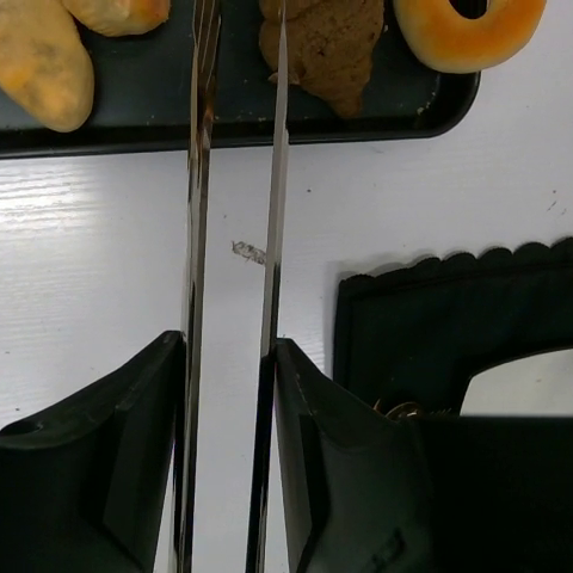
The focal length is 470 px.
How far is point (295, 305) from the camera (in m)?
0.350
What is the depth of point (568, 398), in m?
0.433
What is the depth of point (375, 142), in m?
0.330
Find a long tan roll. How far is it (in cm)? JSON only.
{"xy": [19, 54], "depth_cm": 23.2}
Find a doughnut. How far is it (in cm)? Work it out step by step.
Pixel: (472, 24)
Edges: (404, 37), (531, 37)
Size in pixels = 531 - 404 = 127 px
Physical size ≈ 7.2 cm
Distance from the camera = focal length · physical size / size in pixels = 470 · 7.2 / 127 = 26.6 cm
